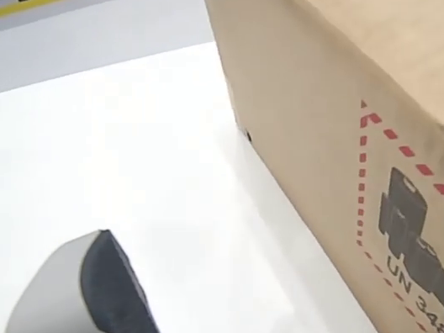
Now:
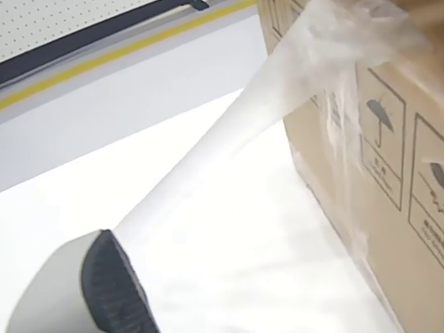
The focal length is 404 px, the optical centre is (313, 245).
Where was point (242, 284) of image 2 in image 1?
[257, 206]
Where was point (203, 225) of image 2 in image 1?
[232, 147]
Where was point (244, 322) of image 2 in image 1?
[252, 239]
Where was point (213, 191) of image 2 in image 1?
hidden
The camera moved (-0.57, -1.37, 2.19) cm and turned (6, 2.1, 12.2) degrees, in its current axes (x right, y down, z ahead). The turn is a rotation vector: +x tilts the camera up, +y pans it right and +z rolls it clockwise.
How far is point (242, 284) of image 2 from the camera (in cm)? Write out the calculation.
In image 1: (257, 206)
Lens distortion: small
With the camera's turn undone = (257, 206) rotated by (-6, -2.1, -12.2) degrees = (240, 262)
Parallax in y = 262 − 284 = -22 px
Pixels from centre = 262 − 245 = 17 px
Depth = (focal length × move down − pixels from centre × move ahead) / parallax = (404 × (-1.37) − 17 × 2.19) / (-22) = (-553.48 − 37.23) / (-22) = -590.71 / (-22) = 26.9 cm
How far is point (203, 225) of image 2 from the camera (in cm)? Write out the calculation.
In image 1: (232, 147)
Lens distortion: small
With the camera's turn undone = (232, 147) rotated by (-6, -2.1, -12.2) degrees = (204, 210)
Parallax in y = 210 − 225 = -15 px
Pixels from centre = 210 − 245 = -35 px
Depth = (focal length × move down − pixels from centre × move ahead) / parallax = (404 × (-1.37) − (-35) × 2.19) / (-15) = (-553.48 − (-76.65)) / (-15) = -476.83 / (-15) = 31.8 cm
